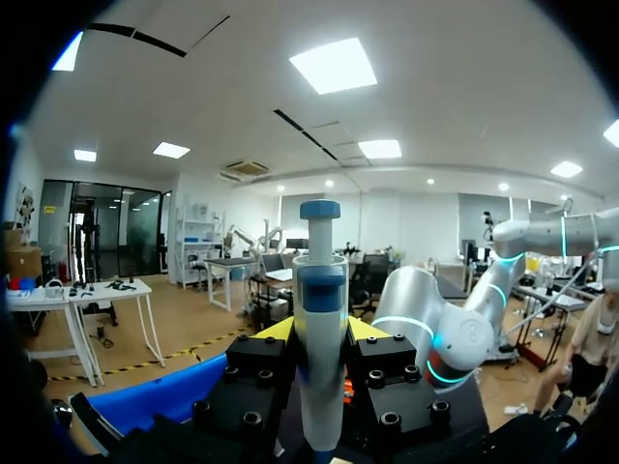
The distance between the camera and the point at (405,102) comes out to 166 cm.
The distance between the camera and the point at (419,114) comes out to 181 cm.
The distance between the camera and the point at (370,145) comes out to 277 cm.
The distance between the camera and the point at (279,171) comes out to 438 cm.
